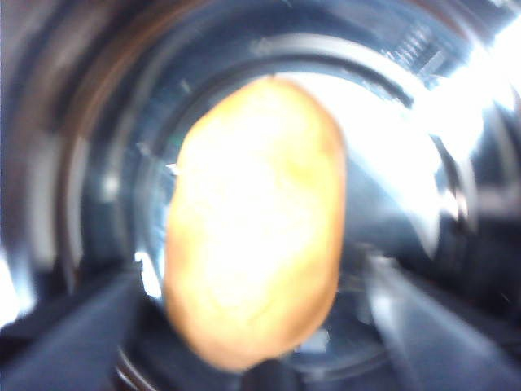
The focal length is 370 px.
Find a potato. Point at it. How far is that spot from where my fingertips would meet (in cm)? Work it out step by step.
Where the fingertips would meet: pixel (266, 265), depth: about 13.4 cm
Potato: pixel (256, 224), depth: about 9.6 cm
Forward = object depth - fingertip depth = 9.6 - 13.4 = -3.8 cm
Right of the fingertips: about -0.3 cm
Down from the fingertips: about -1.8 cm
Distance = sqrt(forward^2 + right^2 + down^2) = sqrt((-3.8)^2 + (-0.3)^2 + (-1.8)^2) = 4.2 cm
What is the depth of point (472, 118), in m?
0.136
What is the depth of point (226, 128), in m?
0.107
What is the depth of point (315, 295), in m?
0.096
